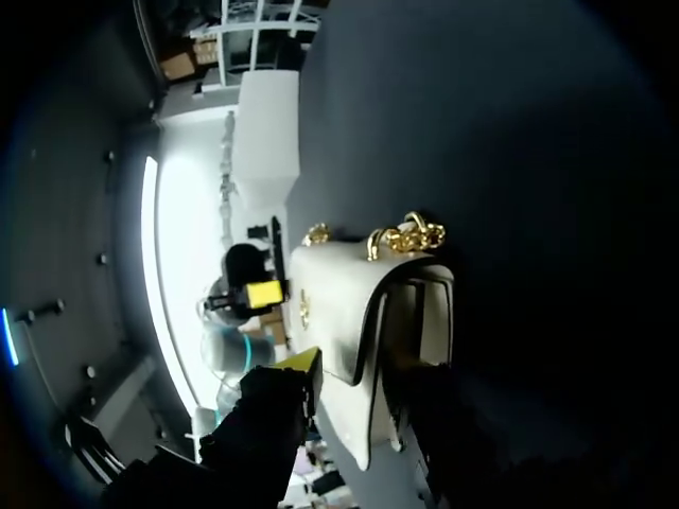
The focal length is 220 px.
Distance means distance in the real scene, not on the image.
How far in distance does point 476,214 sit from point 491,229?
10 millimetres

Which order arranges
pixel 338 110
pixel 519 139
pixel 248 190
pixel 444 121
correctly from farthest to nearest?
1. pixel 248 190
2. pixel 338 110
3. pixel 444 121
4. pixel 519 139

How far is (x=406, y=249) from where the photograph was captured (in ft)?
0.374

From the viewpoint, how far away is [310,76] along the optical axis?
0.322 meters

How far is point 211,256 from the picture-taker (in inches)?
93.46

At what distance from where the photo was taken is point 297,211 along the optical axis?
504 millimetres

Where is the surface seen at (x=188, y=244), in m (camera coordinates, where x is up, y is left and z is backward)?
(0.240, 2.006, -2.255)

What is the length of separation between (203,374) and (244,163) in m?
3.193

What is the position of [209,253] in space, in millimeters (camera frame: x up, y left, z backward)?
(121, 1720, -2362)

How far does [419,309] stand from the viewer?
0.351 ft

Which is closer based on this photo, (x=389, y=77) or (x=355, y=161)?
(x=389, y=77)

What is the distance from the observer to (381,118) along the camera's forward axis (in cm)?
14.4

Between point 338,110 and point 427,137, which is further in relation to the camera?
point 338,110

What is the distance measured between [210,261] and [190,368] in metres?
1.568

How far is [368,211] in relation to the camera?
18.4 cm

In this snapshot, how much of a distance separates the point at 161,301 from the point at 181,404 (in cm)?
165.6

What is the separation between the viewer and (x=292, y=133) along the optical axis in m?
0.428
